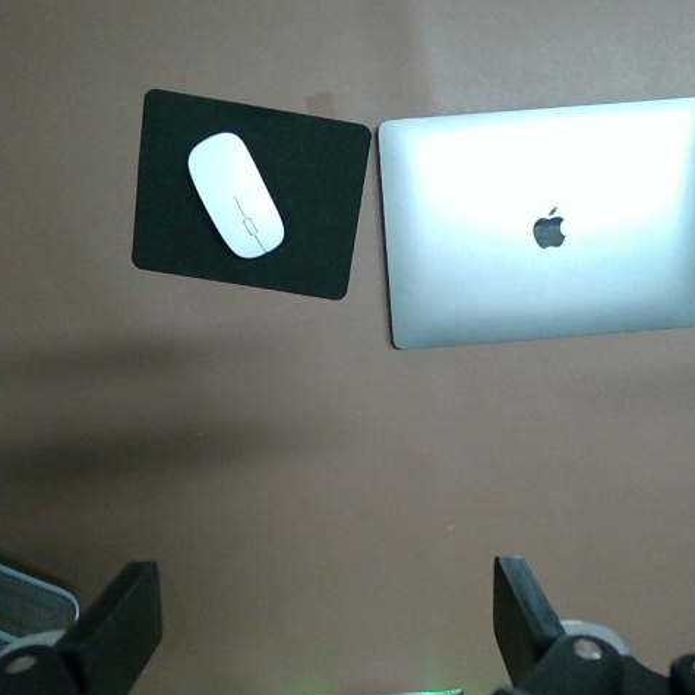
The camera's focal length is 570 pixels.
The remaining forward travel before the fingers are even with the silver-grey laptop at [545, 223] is 0.381 m.
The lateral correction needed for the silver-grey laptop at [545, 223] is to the right.
